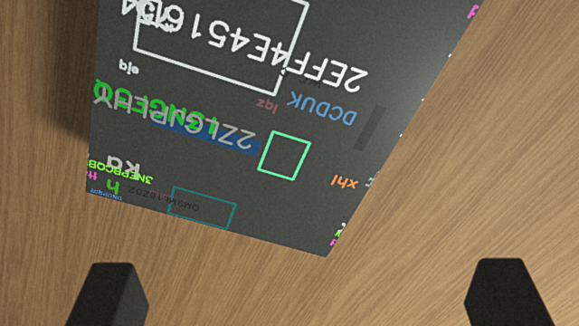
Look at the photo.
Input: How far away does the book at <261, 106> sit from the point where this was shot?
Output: 21.9 cm
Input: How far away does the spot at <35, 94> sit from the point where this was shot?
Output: 26.0 cm
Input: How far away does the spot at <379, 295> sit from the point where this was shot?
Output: 35.9 cm
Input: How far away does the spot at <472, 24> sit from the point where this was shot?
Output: 22.2 cm
